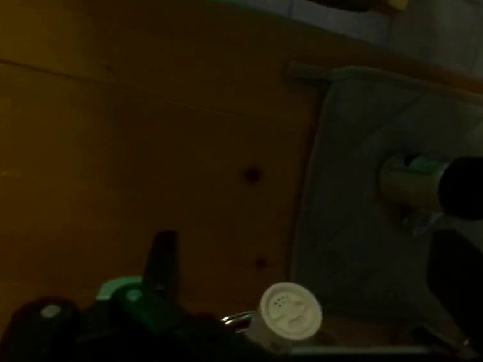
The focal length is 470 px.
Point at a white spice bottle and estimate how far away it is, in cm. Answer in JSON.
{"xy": [291, 311], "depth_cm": 30.3}
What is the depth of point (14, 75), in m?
0.322
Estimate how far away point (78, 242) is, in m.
0.352
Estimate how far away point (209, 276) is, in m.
0.384
